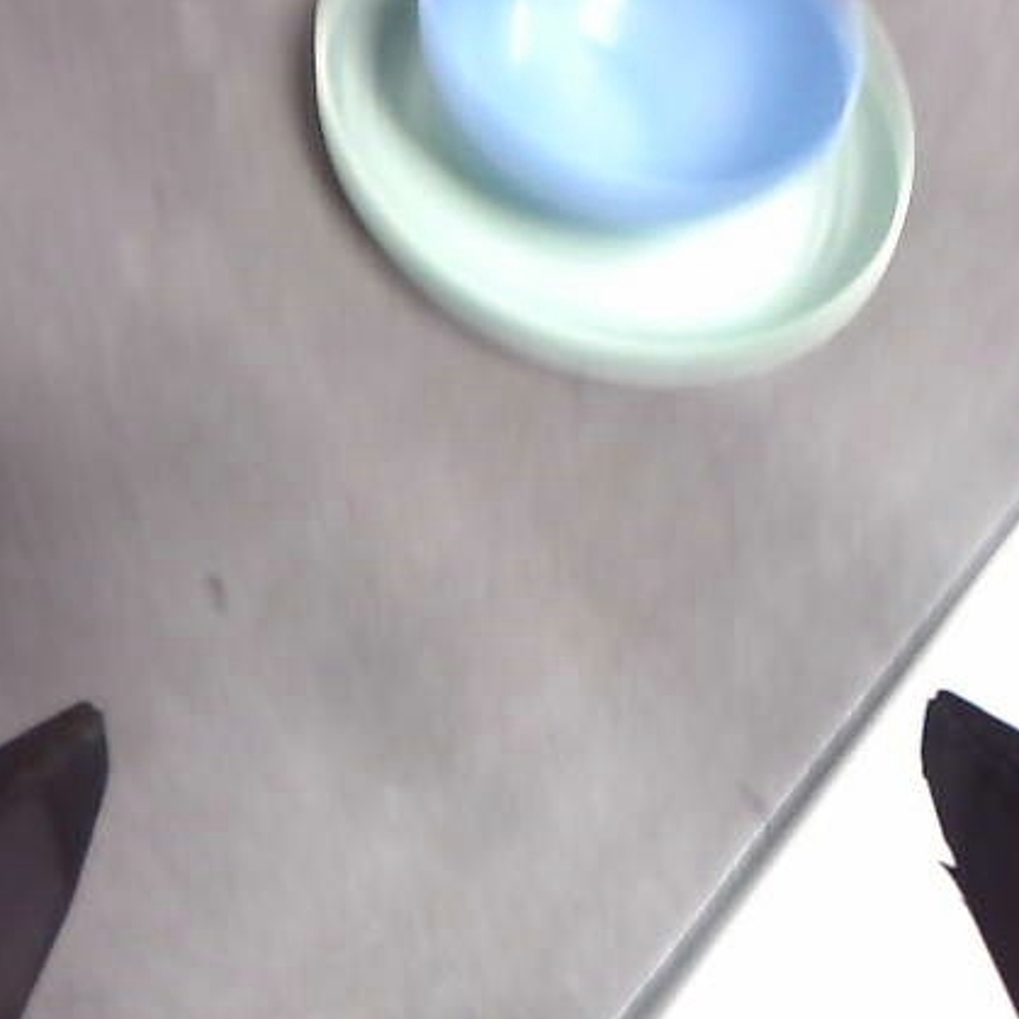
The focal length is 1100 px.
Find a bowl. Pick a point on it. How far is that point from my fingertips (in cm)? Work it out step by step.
Where the fingertips would meet: at (528, 728), depth ≈ 12.3 cm
Bowl: at (645, 30), depth ≈ 38.0 cm
Forward = object depth - fingertip depth = 38.0 - 12.3 = 25.7 cm
Right of the fingertips ≈ 4.2 cm
Down from the fingertips ≈ -17.9 cm
Total distance = √(forward² + right² + down²) = √(25.7² + 4.2² + (-17.9)²) = 31.6 cm
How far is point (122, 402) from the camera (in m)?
0.305
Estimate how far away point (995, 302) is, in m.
0.392
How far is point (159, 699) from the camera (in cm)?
28.2
